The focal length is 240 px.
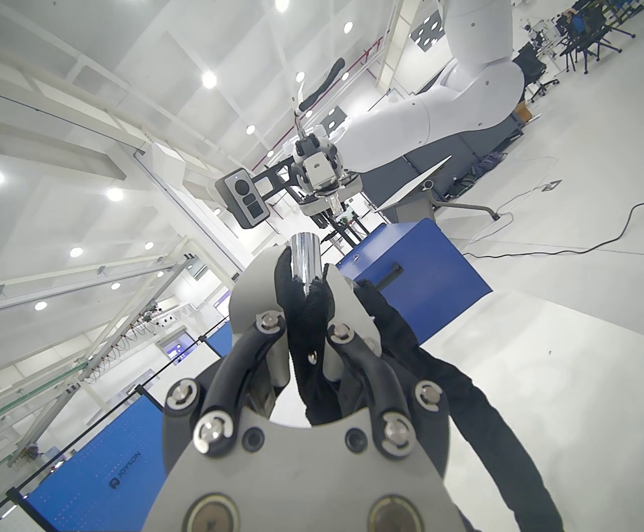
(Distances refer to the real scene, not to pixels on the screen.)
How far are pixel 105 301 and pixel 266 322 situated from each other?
284.85 inches

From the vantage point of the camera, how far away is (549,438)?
25.0 centimetres

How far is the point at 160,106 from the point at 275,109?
272.0cm

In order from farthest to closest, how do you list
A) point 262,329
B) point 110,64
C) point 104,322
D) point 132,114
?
point 104,322
point 132,114
point 110,64
point 262,329

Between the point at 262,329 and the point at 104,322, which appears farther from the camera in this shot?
the point at 104,322

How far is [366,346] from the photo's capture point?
85mm

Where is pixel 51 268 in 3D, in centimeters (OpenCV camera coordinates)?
(-454.5, -3.9, 395.9)

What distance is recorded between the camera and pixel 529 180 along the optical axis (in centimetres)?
227.6

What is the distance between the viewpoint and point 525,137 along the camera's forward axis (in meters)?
3.440

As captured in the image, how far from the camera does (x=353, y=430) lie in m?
0.061

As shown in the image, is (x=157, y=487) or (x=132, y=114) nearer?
(x=157, y=487)

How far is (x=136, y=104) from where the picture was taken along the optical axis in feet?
10.739

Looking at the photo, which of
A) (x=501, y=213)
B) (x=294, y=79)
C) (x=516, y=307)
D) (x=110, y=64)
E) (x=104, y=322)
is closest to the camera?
(x=516, y=307)

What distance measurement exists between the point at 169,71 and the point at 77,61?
1163 millimetres

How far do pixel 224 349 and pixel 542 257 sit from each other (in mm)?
4656

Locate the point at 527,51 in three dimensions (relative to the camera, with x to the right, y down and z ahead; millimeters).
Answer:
(4086, -4077, 3946)

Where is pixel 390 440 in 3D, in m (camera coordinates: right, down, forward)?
(0.020, 0.041, 0.056)

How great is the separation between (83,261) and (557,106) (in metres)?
8.520

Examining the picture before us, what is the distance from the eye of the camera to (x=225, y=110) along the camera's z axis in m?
4.508

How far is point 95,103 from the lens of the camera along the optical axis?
2873 mm

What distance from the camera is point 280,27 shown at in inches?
146.86

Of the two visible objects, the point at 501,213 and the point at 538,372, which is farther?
the point at 501,213

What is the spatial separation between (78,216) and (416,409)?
5.187 m
